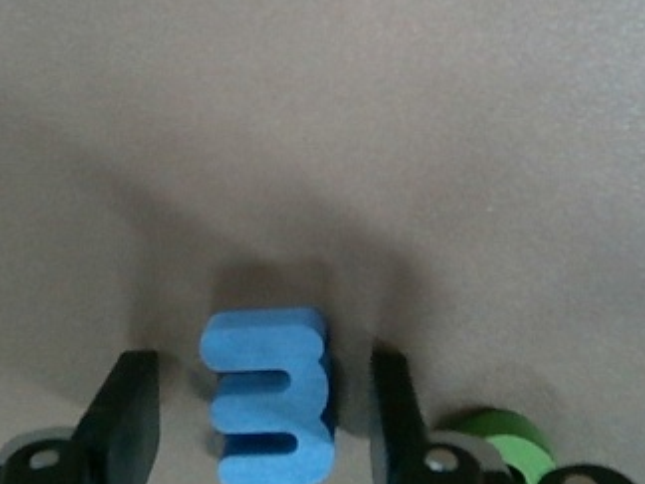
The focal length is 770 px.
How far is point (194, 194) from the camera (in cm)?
14.8
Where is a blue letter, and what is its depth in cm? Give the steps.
Location: (263, 399)
Edge pixels: (209, 404), (332, 396)
Size in pixels = √((332 - 209)² + (404 - 396)²) = 123 px
Real size ≈ 2.4 cm
Distance = focal length · real size / size in pixels = 770 · 2.4 / 123 = 15.0 cm
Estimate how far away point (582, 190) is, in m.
0.143
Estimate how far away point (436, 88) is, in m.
0.140
